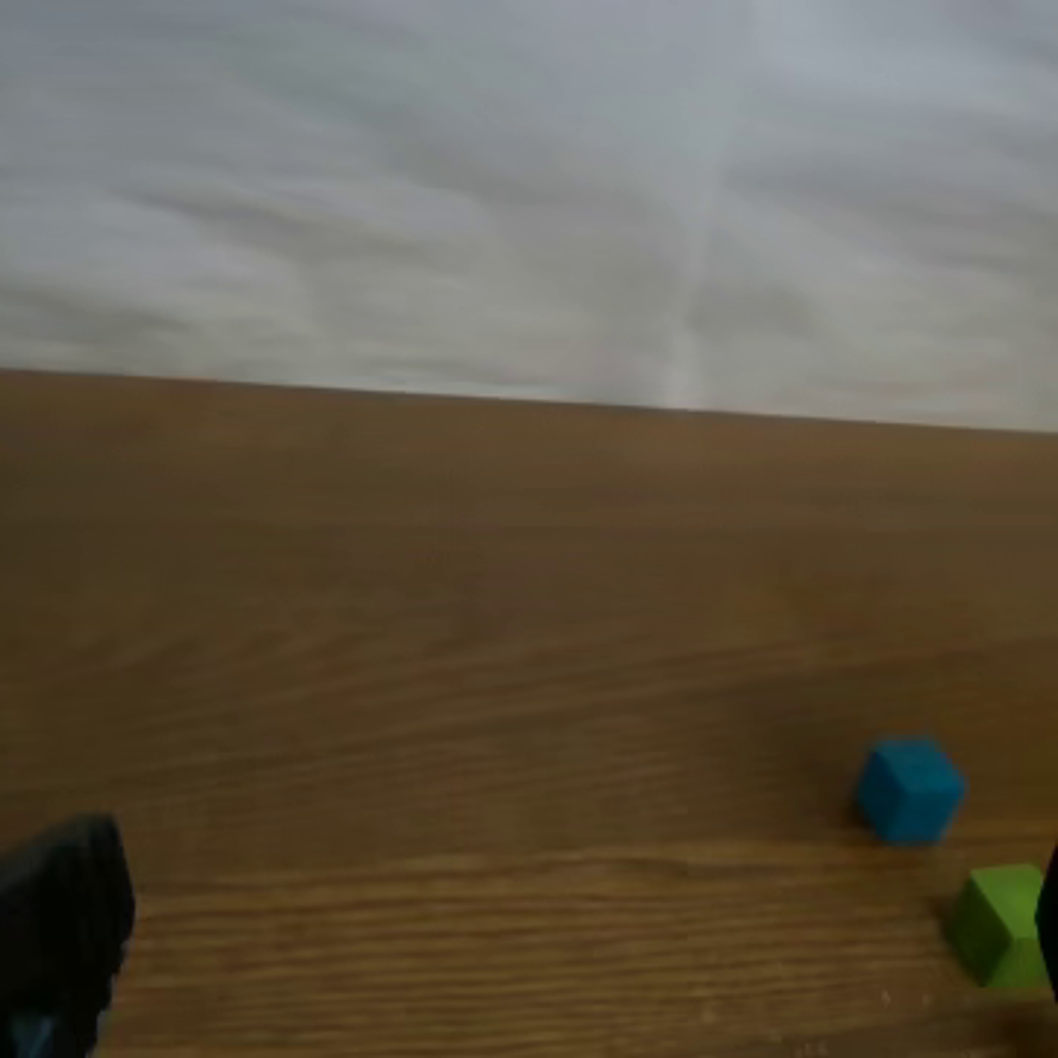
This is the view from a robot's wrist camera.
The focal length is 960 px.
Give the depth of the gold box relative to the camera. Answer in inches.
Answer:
gold box not found
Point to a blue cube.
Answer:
(909, 789)
